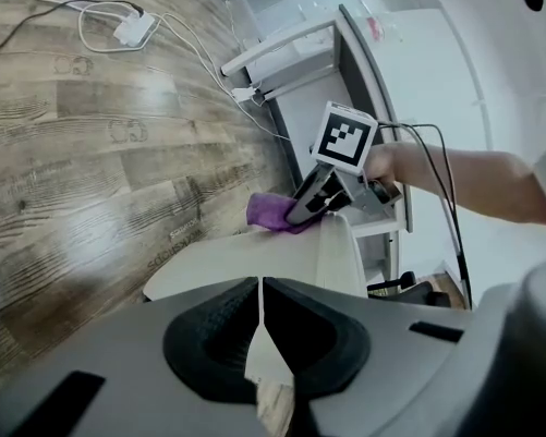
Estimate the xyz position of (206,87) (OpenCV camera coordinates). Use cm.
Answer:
(-29.4, -58.5, 57.1)

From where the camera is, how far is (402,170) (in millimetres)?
191

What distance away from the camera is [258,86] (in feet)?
3.660

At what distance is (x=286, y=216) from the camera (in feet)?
0.911

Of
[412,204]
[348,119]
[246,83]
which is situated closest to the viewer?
[348,119]

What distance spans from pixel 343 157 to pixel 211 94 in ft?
2.465

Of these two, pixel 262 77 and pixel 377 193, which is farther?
pixel 262 77

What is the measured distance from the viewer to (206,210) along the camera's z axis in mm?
510

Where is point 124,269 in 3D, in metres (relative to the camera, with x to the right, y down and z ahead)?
(-0.301, 0.116, 0.264)

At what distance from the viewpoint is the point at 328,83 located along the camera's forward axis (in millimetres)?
1138

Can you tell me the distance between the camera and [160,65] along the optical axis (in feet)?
1.140

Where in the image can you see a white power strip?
(135, 27)

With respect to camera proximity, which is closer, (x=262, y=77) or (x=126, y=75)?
(x=126, y=75)

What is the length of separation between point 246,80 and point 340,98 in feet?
2.677

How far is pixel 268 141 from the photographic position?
3.842 feet

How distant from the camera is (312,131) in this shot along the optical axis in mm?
1372

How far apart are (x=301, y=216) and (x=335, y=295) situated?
0.182 metres

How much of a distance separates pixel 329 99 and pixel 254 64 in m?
0.709
